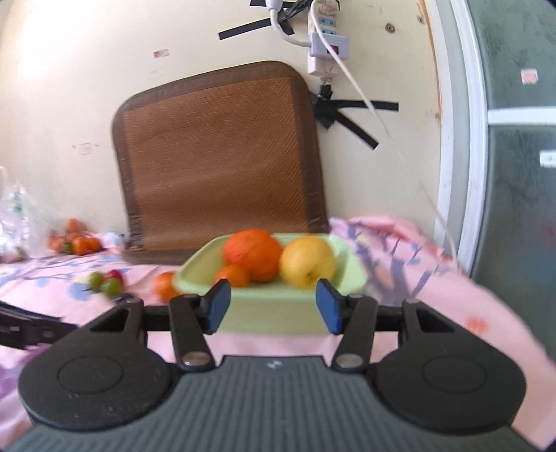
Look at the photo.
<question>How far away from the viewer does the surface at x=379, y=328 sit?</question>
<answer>Looks like 0.08 meters.</answer>
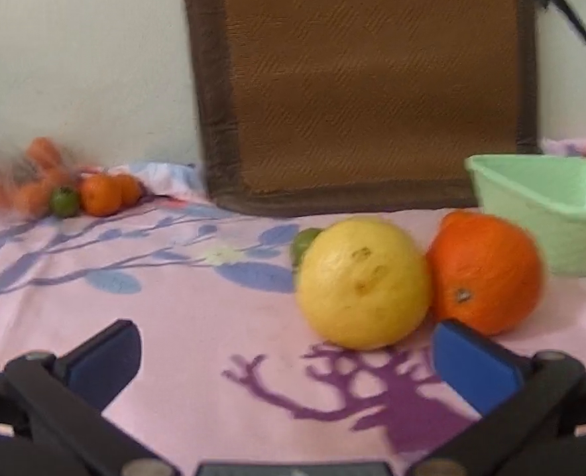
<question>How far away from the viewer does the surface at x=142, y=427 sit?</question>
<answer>Looks like 0.18 meters.</answer>
